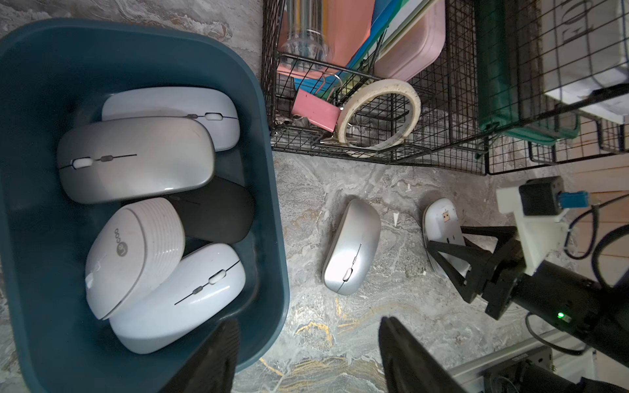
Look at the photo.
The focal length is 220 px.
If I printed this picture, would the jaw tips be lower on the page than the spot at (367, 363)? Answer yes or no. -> No.
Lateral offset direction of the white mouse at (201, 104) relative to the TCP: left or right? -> Left.
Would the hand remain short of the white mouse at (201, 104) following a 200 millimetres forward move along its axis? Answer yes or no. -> No.
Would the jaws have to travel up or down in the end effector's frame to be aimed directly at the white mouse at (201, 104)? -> Up.
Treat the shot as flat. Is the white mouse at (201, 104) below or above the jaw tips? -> Above.
